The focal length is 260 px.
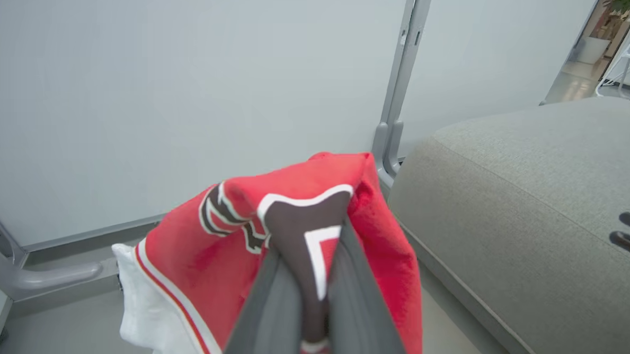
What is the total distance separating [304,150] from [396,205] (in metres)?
0.32

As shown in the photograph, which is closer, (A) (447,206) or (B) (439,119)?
(A) (447,206)

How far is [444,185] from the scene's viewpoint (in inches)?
20.83

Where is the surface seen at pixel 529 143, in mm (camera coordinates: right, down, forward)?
(428, -68, 515)

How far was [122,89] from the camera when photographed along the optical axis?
508mm

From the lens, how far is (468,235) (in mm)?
490

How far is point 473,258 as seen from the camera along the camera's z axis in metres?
0.49

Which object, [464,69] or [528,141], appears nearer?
[528,141]

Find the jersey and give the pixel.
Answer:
(206, 254)

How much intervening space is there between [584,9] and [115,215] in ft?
6.14

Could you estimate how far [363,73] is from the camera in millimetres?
743

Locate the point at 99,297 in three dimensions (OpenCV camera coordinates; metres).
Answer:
(-0.498, 0.277, 0.544)

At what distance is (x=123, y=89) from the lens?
50.8cm

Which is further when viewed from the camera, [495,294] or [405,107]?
[405,107]

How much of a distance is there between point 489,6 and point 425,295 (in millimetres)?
893

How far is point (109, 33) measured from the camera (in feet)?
1.48

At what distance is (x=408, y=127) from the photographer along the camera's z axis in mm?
946

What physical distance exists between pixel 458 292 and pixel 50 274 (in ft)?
2.89
